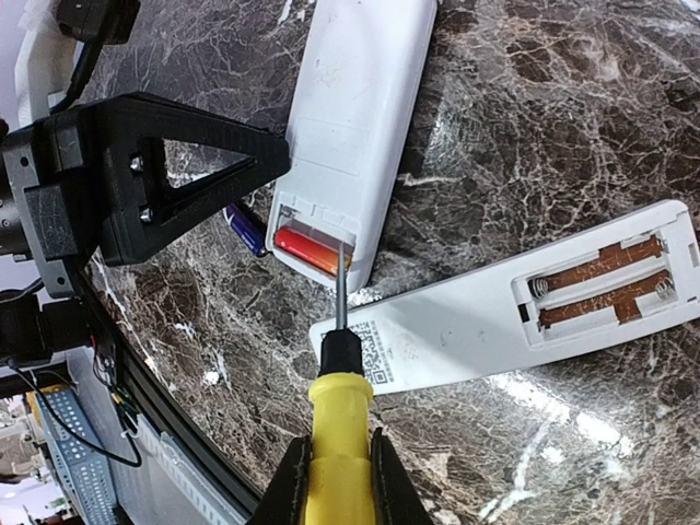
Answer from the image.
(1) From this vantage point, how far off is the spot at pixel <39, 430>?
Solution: Depth: 34 inches.
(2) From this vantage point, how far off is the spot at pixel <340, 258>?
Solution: Depth: 6 inches.
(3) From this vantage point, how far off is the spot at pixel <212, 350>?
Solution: Depth: 10 inches.
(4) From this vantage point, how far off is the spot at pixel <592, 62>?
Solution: Depth: 4 inches.
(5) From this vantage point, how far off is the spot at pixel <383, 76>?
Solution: Depth: 5 inches.
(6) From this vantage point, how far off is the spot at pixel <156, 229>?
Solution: Depth: 5 inches.
